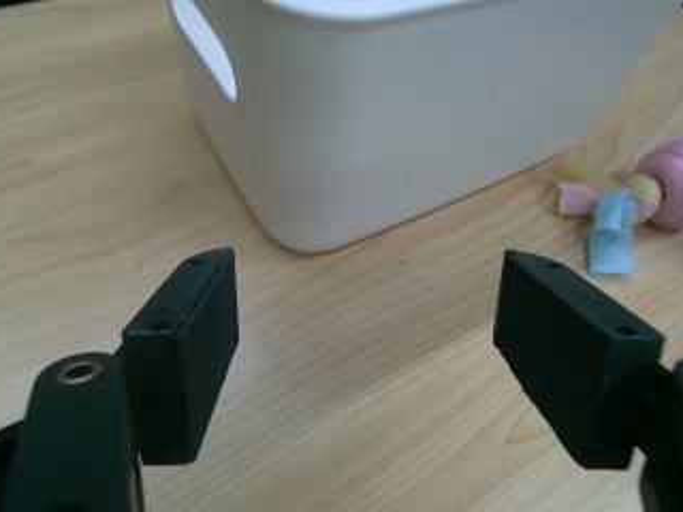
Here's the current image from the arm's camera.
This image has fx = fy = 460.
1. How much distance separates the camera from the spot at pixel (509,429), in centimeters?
22.8
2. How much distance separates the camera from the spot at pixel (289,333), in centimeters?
24.1
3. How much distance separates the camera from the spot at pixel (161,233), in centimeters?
26.2
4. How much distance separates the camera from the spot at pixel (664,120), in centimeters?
38.4
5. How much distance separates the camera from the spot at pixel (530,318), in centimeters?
9.1
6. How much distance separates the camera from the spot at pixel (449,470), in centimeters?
21.5
